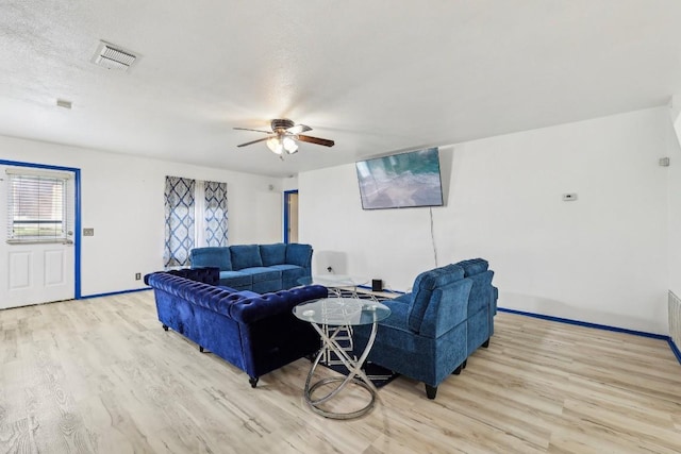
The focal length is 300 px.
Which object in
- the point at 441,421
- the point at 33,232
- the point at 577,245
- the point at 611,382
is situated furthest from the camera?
the point at 33,232

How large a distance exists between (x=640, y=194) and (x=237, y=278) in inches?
205

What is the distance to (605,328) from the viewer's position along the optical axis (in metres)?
3.51

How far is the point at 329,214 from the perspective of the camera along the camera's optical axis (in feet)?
21.2

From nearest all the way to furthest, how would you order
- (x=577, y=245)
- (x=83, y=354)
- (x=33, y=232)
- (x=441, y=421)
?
(x=441, y=421)
(x=83, y=354)
(x=577, y=245)
(x=33, y=232)

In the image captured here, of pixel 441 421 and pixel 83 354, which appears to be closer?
pixel 441 421

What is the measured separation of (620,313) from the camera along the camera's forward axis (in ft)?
11.3

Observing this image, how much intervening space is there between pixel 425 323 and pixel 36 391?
2.90 m

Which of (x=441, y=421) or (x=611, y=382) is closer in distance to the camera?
(x=441, y=421)

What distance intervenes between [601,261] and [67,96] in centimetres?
595

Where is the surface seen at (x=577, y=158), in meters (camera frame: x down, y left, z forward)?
(-0.83, -2.88, 3.68)

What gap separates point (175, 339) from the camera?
3248mm

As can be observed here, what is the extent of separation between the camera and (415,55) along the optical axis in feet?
7.30

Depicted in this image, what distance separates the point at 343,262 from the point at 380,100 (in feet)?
12.3

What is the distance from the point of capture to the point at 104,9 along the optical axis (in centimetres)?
173

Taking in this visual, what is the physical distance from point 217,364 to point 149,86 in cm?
256

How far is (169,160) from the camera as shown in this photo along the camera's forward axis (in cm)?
569

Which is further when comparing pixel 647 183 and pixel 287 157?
pixel 287 157

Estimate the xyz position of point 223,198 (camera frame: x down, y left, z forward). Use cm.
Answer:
(-63, 256, 665)

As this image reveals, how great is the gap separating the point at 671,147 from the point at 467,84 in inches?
93.5

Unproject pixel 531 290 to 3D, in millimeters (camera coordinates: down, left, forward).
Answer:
(849, -2539, 4020)

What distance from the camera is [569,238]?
374cm

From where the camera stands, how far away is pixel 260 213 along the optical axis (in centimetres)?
743
